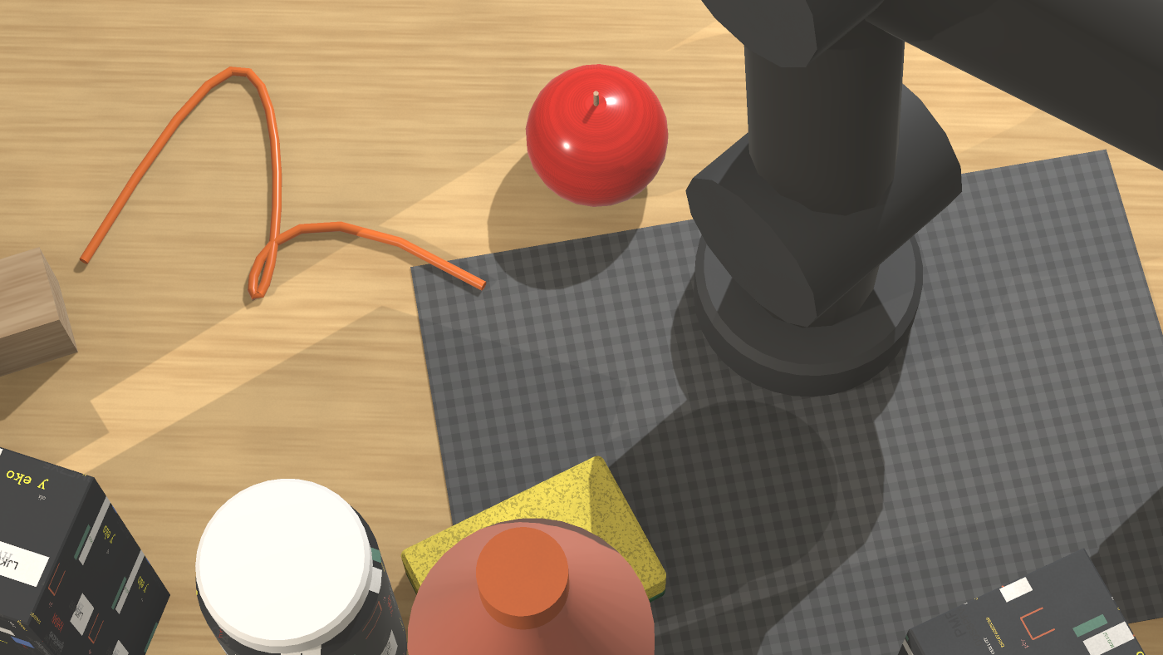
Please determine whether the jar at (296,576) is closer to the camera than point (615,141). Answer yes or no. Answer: Yes.
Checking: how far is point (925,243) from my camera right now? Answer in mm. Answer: Approximately 1117 mm.
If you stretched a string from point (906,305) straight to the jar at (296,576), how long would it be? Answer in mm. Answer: Approximately 331 mm.
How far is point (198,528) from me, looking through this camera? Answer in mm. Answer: Approximately 1066 mm.
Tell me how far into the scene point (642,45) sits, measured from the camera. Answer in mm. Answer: Approximately 1164 mm.
